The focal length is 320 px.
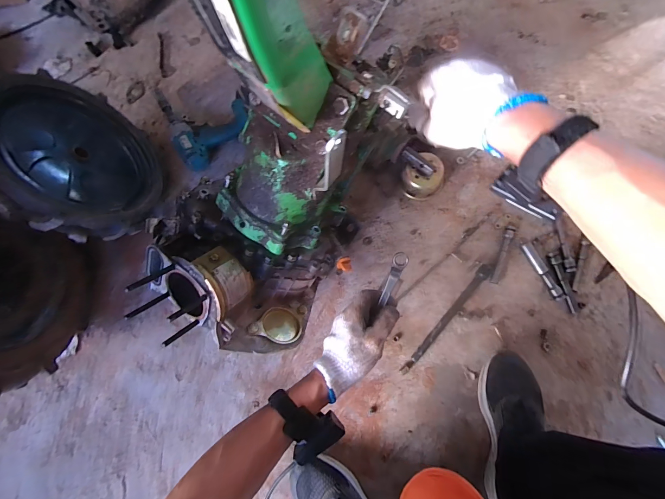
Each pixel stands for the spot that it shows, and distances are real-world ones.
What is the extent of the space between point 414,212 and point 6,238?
831 millimetres

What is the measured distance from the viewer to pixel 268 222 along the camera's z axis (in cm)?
46.1

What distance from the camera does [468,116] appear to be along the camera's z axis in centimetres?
34.5

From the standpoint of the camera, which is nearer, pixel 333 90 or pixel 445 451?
pixel 333 90

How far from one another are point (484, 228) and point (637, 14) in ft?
2.603

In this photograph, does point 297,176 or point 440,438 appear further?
point 440,438

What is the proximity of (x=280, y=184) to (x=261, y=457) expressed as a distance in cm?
33.0

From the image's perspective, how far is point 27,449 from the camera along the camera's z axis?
0.671m

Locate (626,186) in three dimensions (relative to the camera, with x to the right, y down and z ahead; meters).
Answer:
(0.206, -0.044, 0.225)

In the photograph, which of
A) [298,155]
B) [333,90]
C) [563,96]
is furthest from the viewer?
[563,96]

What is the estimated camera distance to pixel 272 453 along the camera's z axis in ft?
1.242

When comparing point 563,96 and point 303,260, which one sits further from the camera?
point 563,96

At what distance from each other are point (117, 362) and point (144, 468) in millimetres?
218

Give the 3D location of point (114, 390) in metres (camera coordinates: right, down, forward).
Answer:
(-0.459, 0.297, 0.675)

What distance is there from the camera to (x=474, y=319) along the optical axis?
0.673 meters

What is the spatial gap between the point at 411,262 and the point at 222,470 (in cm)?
50.5

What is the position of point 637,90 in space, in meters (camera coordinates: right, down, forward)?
(0.753, -0.392, 0.794)

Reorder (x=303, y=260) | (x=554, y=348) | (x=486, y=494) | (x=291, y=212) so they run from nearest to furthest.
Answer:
(x=291, y=212) < (x=303, y=260) < (x=486, y=494) < (x=554, y=348)

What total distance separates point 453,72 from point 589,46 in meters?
0.786

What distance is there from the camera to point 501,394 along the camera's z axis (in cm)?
59.1

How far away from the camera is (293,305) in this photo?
0.598 metres

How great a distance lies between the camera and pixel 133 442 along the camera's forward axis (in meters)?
0.654

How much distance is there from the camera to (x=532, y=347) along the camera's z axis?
66.0 cm
